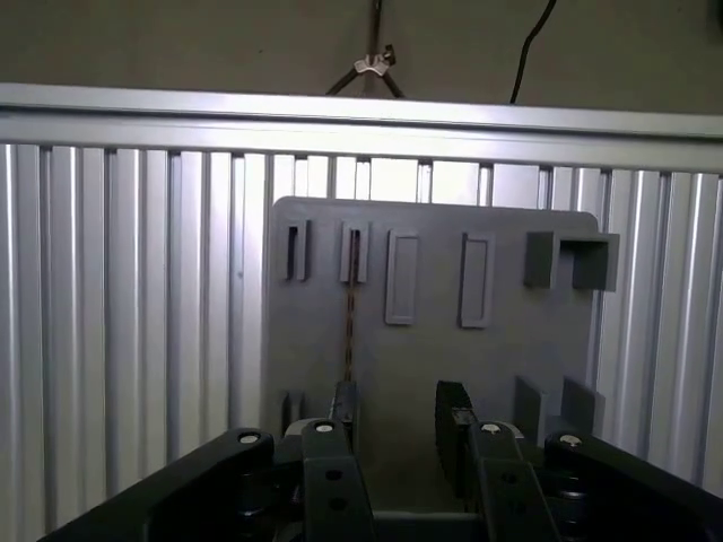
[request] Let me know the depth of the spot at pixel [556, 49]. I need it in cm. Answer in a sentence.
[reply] The depth of the spot at pixel [556, 49] is 103.9 cm.
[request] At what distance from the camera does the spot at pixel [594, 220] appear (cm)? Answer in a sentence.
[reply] The camera sees the spot at pixel [594, 220] at a depth of 28.3 cm.
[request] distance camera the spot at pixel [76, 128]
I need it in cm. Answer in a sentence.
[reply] From the lens, the spot at pixel [76, 128] is about 27.7 cm away.
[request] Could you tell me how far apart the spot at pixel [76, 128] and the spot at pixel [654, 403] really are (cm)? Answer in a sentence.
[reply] Measured in 3D, the distance from the spot at pixel [76, 128] to the spot at pixel [654, 403] is 41.9 cm.
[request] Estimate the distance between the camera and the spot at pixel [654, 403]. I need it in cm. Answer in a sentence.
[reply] From the viewpoint of this photo, the spot at pixel [654, 403] is 29.9 cm away.
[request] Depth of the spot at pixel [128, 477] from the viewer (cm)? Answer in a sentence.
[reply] The depth at the spot at pixel [128, 477] is 29.1 cm.
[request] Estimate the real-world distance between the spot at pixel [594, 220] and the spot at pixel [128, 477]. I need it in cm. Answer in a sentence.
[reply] The direct distance between the spot at pixel [594, 220] and the spot at pixel [128, 477] works out to 34.6 cm.
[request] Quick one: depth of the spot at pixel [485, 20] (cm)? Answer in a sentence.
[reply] The depth at the spot at pixel [485, 20] is 103.3 cm.
